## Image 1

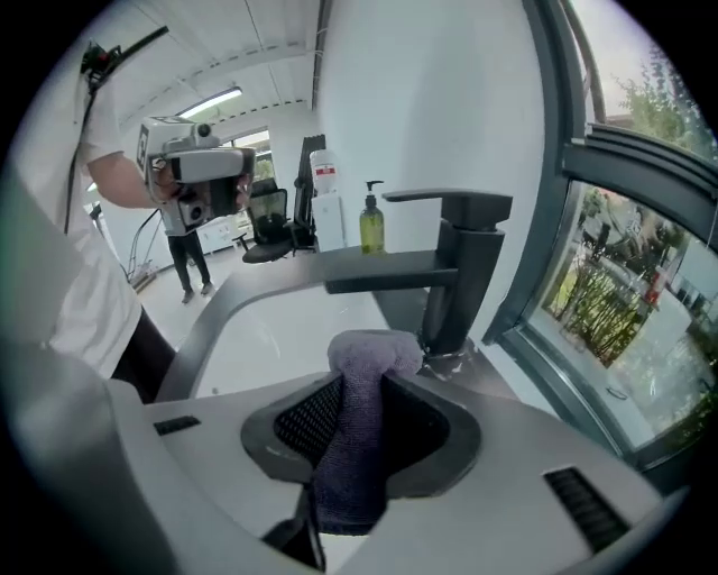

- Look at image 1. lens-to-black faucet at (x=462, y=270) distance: 5.0 inches
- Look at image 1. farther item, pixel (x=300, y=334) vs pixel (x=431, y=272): pixel (x=300, y=334)
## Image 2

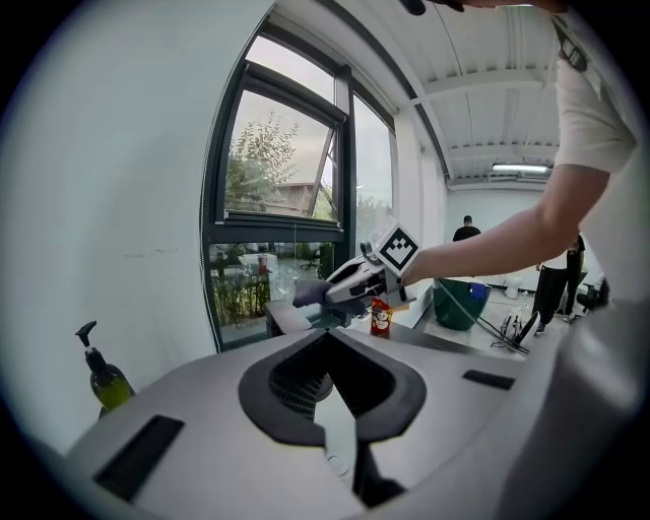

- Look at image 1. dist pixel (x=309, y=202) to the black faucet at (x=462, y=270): 94.8 inches
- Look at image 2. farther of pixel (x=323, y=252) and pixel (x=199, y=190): pixel (x=323, y=252)
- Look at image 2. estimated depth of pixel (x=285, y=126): 27.1 inches
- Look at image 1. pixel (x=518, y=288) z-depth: 15.9 inches
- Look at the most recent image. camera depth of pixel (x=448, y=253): 8.9 inches
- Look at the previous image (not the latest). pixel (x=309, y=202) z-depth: 81.8 inches
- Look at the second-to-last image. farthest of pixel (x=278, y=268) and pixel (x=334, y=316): pixel (x=278, y=268)
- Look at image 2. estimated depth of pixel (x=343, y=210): 36.8 inches
